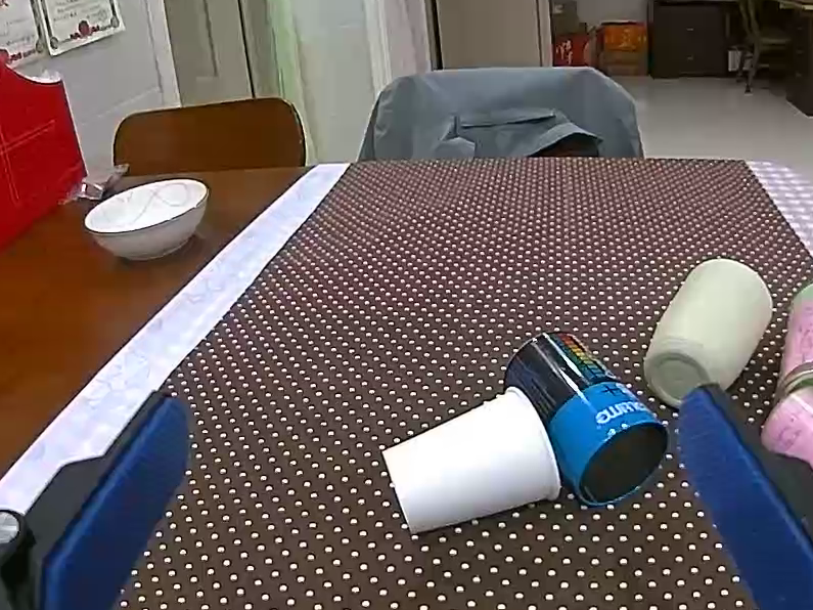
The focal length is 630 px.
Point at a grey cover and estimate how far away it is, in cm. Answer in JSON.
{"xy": [462, 111], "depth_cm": 117.3}
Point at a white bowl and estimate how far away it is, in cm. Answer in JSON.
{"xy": [116, 222], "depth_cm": 76.9}
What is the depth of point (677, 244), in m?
0.65
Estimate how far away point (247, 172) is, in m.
1.01
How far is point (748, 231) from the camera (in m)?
0.66
